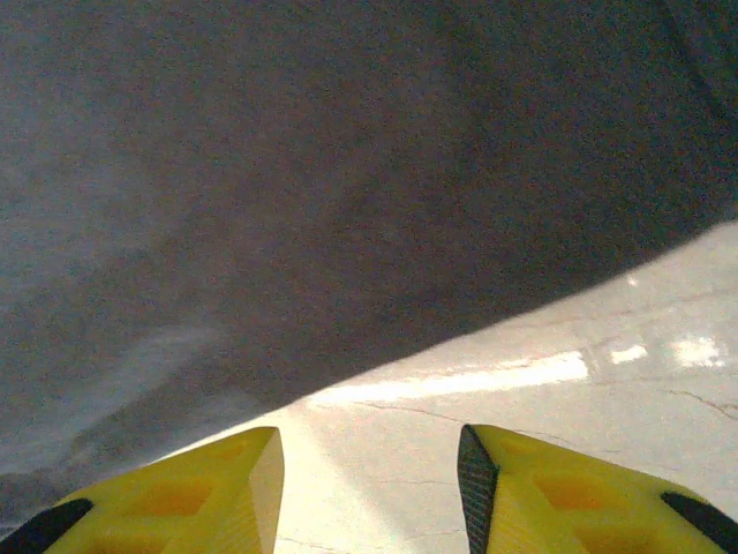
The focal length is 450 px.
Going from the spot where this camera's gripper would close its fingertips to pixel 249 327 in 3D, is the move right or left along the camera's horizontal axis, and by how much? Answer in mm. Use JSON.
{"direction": "left", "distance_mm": 42}

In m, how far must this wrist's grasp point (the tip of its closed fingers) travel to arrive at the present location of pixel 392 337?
0.054

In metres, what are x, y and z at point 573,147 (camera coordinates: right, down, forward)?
(0.051, -0.032, 0.108)

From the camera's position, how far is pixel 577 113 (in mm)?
106

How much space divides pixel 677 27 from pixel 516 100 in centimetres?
3.4

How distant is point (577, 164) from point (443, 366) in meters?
0.069

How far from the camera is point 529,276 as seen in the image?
0.123 metres

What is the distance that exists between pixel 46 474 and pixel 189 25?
24.4 centimetres

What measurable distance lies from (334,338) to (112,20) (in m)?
0.118

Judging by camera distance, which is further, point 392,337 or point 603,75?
point 392,337

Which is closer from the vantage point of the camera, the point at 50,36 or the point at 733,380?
the point at 733,380

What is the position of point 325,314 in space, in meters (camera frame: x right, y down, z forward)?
(-0.012, 0.012, 0.148)

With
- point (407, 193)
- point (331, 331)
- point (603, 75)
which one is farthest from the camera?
point (331, 331)

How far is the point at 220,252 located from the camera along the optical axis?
0.499 ft

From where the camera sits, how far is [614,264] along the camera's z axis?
115 millimetres

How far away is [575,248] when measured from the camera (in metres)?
0.117

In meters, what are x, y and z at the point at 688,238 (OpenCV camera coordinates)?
(0.078, -0.010, 0.108)

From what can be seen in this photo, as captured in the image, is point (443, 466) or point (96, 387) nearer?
point (443, 466)

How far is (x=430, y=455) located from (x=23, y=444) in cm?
22.1

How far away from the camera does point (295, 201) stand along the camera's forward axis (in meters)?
0.137

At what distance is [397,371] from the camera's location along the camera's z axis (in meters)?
0.148

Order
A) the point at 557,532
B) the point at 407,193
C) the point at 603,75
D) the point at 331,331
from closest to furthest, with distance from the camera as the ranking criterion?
the point at 557,532 → the point at 603,75 → the point at 407,193 → the point at 331,331

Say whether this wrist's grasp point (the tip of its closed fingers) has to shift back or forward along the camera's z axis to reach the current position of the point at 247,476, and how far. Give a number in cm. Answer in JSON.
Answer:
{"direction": "back", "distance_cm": 2.3}

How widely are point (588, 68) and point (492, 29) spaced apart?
24 millimetres

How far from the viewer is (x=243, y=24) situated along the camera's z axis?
4.81 inches

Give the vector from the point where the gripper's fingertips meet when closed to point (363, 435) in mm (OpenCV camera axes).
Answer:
(-1, 21, 70)

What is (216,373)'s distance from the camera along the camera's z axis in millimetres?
174
